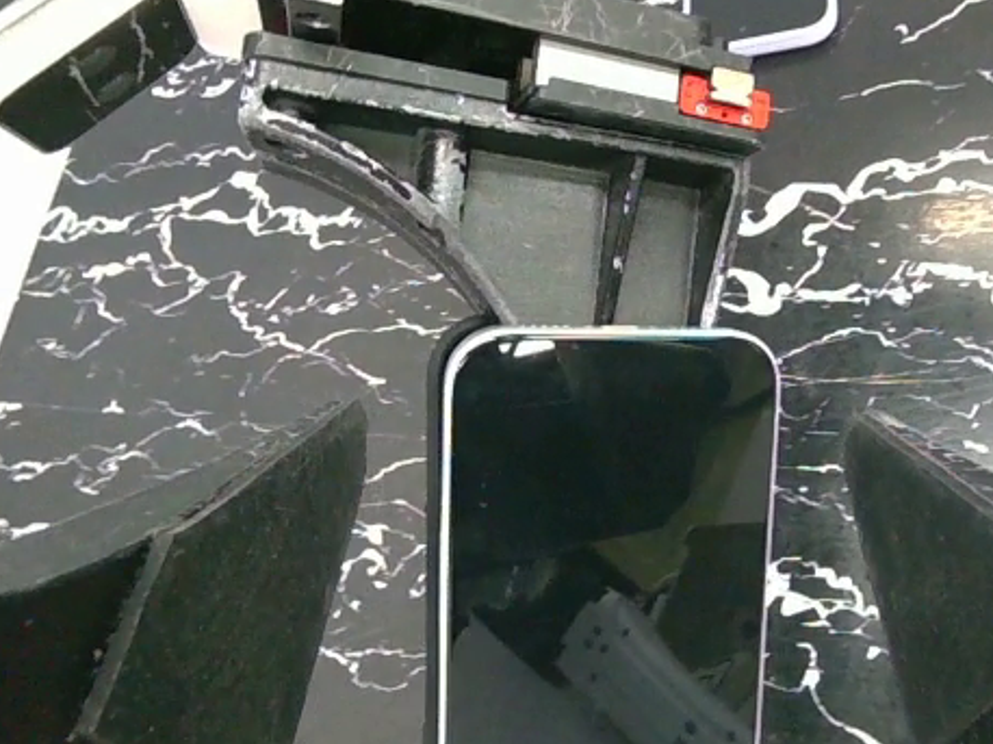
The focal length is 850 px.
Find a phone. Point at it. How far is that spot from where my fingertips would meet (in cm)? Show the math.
Where the fingertips would meet: at (601, 432), depth ≈ 14.9 cm
Phone: at (601, 515), depth ≈ 17.2 cm
Ahead = object depth - fingertip depth = 17.2 - 14.9 = 2.3 cm
Right of the fingertips ≈ 0.0 cm
Down from the fingertips ≈ 2.0 cm
Distance = √(ahead² + right² + down²) = √(2.3² + 0.0² + 2.0²) = 3.0 cm
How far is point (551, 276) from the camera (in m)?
0.179
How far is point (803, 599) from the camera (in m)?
0.331
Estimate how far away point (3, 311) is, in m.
0.578
